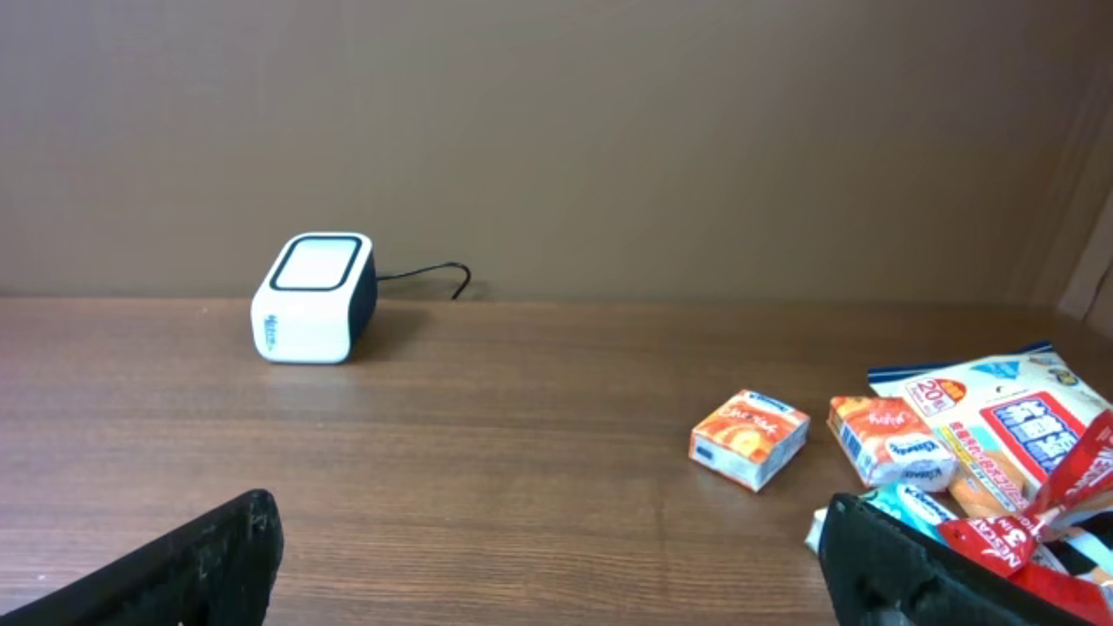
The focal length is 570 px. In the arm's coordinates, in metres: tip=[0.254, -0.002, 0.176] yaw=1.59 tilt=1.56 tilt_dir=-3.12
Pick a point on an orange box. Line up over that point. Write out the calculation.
Orange box: pixel (748, 440)
Going straight down, the gripper lands: below the image
Error right in the image: about 0.126 m
Error up in the image: about 0.226 m
Image right, in the arm's axes = (cos(yaw), sin(yaw)) = (cos(1.59), sin(1.59)) = (-0.019, 1.000)
Image up, in the arm's axes = (-sin(yaw), cos(yaw)) = (-1.000, -0.019)
Move = error right * image right + error up * image up = 0.126 * (-0.019, 1.000) + 0.226 * (-1.000, -0.019) = (-0.228, 0.122) m
Goal = tip + move = (0.254, -0.002) + (-0.228, 0.122) = (0.026, 0.120) m
Distance to move = sqrt((-0.228)^2 + 0.122^2) = 0.259 m
Lined up before moving (within 0.02 m)? 0.259 >= 0.02, so no
